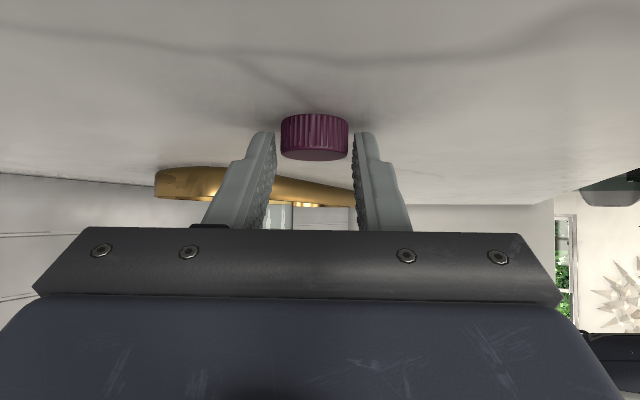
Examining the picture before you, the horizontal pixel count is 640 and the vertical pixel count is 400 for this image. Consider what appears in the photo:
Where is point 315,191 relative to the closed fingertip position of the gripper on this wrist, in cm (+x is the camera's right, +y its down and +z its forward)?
(-0.3, 1.5, 26.5)

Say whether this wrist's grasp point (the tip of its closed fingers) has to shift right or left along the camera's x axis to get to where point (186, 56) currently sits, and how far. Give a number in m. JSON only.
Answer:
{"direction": "left", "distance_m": 0.036}

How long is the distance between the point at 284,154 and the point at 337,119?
3.1cm

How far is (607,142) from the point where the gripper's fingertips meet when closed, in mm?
169

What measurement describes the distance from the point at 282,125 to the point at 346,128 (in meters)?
0.03

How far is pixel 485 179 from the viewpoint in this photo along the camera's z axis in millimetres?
365

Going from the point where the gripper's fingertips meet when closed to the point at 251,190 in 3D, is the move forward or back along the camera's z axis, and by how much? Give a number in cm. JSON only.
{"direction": "back", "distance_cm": 4.6}

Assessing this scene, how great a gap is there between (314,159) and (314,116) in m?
0.03

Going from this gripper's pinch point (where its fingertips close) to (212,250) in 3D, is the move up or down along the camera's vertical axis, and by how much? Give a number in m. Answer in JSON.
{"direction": "down", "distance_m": 0.038}

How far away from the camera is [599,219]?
302.8cm

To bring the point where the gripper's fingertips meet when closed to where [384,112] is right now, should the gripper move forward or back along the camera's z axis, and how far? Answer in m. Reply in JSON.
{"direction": "back", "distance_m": 0.026}

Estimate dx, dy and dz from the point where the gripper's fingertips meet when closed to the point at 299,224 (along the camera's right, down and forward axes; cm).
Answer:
(-6.0, 10.1, 79.9)

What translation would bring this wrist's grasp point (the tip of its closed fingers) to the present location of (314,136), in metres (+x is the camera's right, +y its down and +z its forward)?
(0.000, -0.002, -0.023)

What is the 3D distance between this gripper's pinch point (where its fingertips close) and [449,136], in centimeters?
7.6

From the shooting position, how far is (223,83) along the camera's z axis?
0.356ft

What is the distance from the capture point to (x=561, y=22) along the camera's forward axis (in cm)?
7.1

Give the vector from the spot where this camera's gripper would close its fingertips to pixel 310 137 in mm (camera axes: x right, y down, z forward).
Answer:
(-1, -1, -24)

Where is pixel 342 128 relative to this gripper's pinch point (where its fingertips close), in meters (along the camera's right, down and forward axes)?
(0.013, -0.007, -0.016)

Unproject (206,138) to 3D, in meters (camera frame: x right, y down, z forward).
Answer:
(-0.069, -0.037, 0.190)

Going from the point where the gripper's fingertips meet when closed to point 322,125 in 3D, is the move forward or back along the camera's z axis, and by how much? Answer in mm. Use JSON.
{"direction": "back", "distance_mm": 23}
